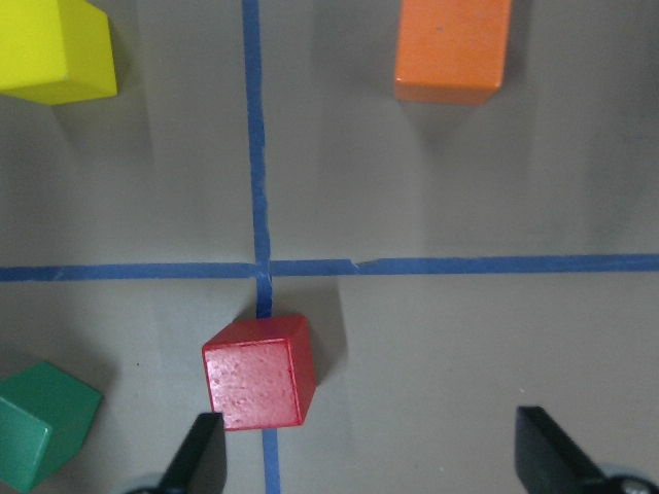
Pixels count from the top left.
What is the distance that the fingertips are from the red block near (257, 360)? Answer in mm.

That's about 105 mm.

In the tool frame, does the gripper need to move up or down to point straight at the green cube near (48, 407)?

For pointing at the green cube near (48, 407), the required vertical shift in the gripper's frame is down.

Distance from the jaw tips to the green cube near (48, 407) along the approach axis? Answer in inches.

About 5 in along the axis.

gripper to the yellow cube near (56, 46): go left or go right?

Going by the photo, left.

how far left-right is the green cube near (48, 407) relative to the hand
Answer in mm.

That's 182 mm to the left.

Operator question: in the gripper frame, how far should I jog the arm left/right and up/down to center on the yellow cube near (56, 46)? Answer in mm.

Shift 155 mm to the left and 154 mm up.

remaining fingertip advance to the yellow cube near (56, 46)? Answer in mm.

Looks like 100 mm.

